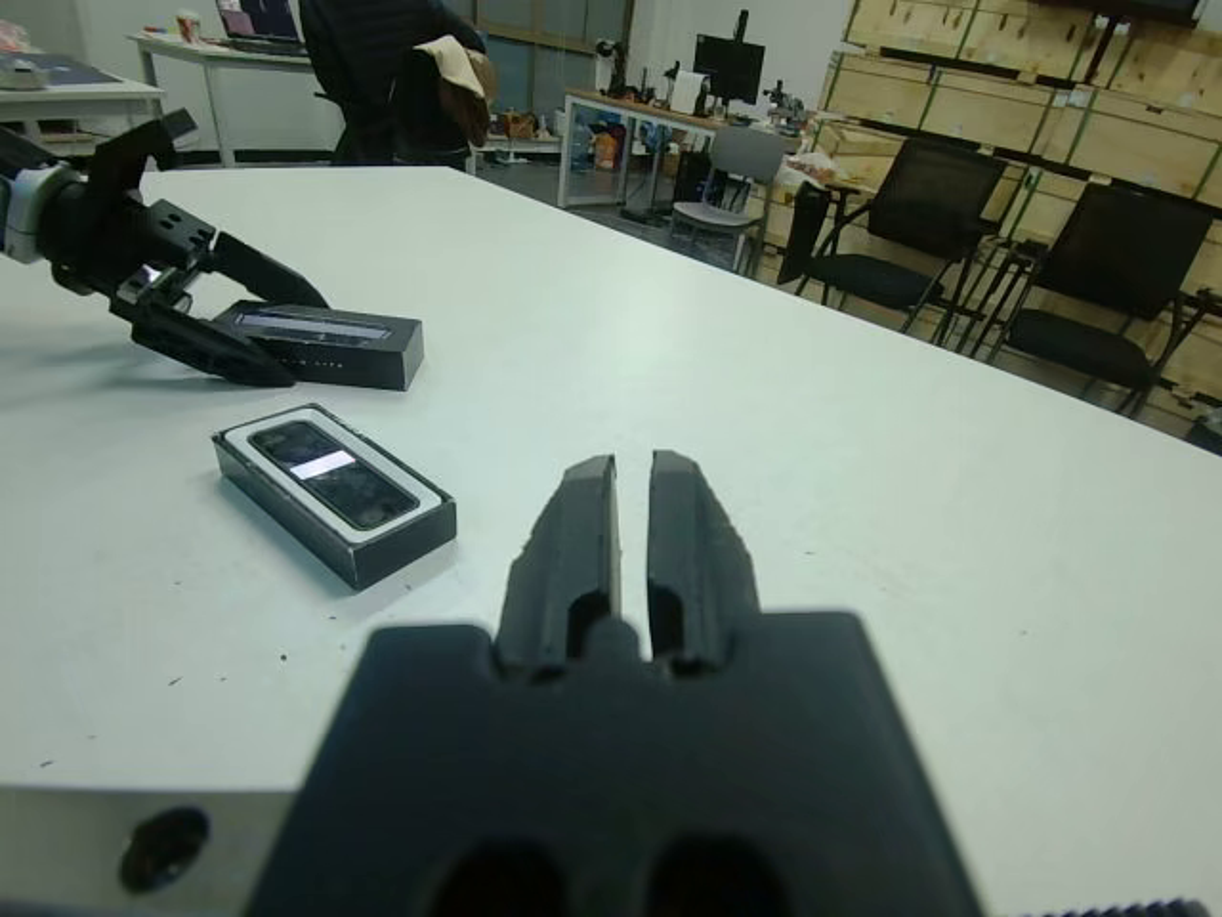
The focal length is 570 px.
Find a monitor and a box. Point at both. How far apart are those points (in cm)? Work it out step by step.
Monitor: pixel (732, 62), depth: about 327.4 cm
Box: pixel (346, 497), depth: about 23.1 cm
Gap in the image plane: about 258.9 cm
Depth gap = 327.4 - 23.1 = 304.3 cm
Total distance = sqrt(gap in the image plane^2 + depth gap^2) = sqrt(258.9^2 + 304.3^2) = 399.5 cm
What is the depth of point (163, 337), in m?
0.297
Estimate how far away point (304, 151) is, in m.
3.065
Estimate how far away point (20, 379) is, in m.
0.293
